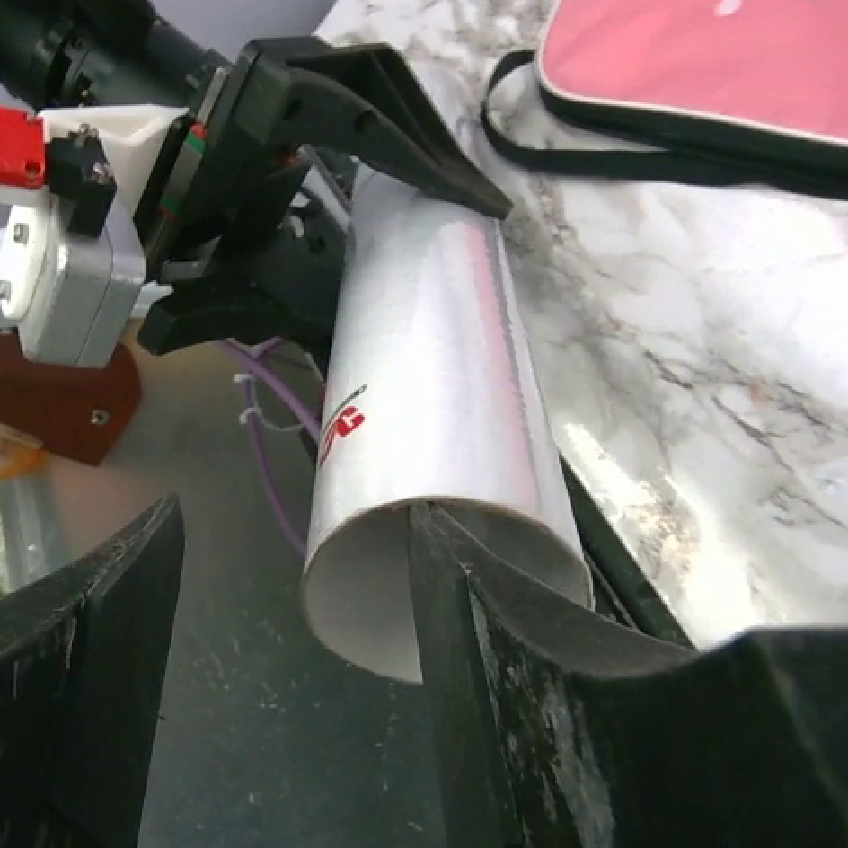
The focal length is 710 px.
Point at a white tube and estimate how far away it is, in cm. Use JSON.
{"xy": [435, 415], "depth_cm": 17.0}
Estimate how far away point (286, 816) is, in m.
0.463
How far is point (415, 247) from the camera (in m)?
0.238
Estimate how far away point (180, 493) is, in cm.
61.3
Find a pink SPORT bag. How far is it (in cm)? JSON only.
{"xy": [746, 83], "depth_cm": 32.9}
